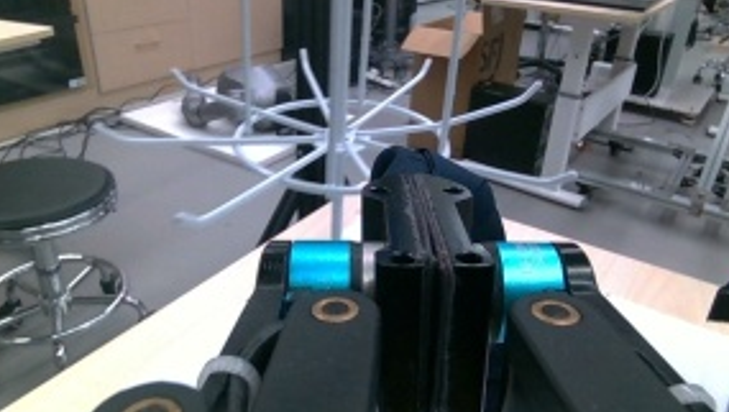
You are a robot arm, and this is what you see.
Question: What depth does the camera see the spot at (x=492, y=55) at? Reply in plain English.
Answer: The spot at (x=492, y=55) lies at roughly 2298 millimeters from the camera.

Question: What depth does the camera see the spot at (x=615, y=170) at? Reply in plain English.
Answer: The spot at (x=615, y=170) lies at roughly 2373 millimeters from the camera.

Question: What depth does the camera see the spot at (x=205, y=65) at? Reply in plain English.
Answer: The spot at (x=205, y=65) lies at roughly 3148 millimeters from the camera.

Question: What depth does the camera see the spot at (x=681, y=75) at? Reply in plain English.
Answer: The spot at (x=681, y=75) lies at roughly 3432 millimeters from the camera.

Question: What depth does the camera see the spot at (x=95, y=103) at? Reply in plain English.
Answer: The spot at (x=95, y=103) lies at roughly 2640 millimeters from the camera.

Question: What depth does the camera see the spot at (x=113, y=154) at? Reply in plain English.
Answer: The spot at (x=113, y=154) lies at roughly 2282 millimeters from the camera.

